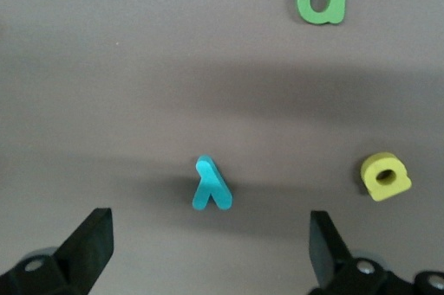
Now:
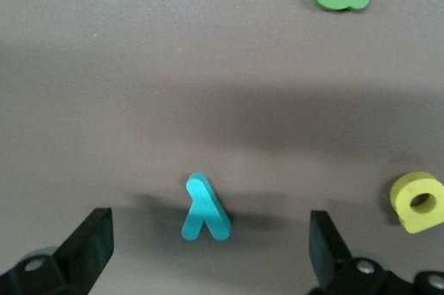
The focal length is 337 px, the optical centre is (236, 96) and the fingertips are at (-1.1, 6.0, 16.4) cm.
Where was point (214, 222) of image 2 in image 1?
[219, 195]
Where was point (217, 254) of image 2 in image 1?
[221, 217]
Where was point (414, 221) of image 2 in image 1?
[379, 192]
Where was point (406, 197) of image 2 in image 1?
[373, 173]
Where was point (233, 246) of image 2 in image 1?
[235, 212]
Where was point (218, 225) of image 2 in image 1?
[222, 197]
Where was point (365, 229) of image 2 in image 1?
[341, 200]
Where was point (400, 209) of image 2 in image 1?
[368, 182]
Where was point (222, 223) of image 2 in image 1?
[226, 195]
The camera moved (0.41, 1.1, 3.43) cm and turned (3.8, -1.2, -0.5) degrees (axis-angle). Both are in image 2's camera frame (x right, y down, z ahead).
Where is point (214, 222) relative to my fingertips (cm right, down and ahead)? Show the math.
Match in image 1: (219, 195)
Lens distortion: small
With the camera's turn undone = (219, 195) rotated by (-3.8, 1.2, 0.5) degrees = (225, 220)
Parallax in x = 225 - 214 = 11 px
Pixels from centre = 225 - 236 = -11 px
Depth = (focal length * move right - pixels from centre * move ahead) / parallax = (337 * 0.41 - (-11) * 3.43) / 11 = (138.17 - (-37.73)) / 11 = 175.9 / 11 = 16.0 cm
Right of the camera = (x - centre x) * depth / focal length = (214 - 236) * 16.0 / 337 = -1.0 cm
Down from the camera = (y - centre y) * depth / focal length = (222 - 96) * 16.0 / 337 = 6.0 cm
Offset = (right, down, depth) - fingertips = (-1.0, 6.0, 16.0) - (-1.1, 6.0, 16.4) = (0.1, 0.0, -0.4) cm
Would the fingertips close on that exact spot? yes
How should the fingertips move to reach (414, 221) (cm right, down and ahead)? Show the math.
Match in image 1: (379, 192)
Lens distortion: small
With the camera's turn undone = (379, 192) rotated by (-3.8, 1.2, 0.5) degrees = (390, 219)
Parallax in x = 390 - 414 = -24 px
Pixels from centre = 390 - 236 = 154 px
Depth = (focal length * move right - pixels from centre * move ahead) / parallax = (337 * 0.41 - 154 * 3.43) / (-24) = (138.17 - 528.22) / (-24) = -390.05 / (-24) = 16.3 cm
Right of the camera ≈ 8.8 cm
Down from the camera ≈ 6.1 cm
Offset = (right, down, depth) - fingertips = (8.8, 6.1, 16.3) - (-1.1, 6.0, 16.4) = (9.9, 0.1, -0.1) cm
Would the fingertips close on that exact spot? no
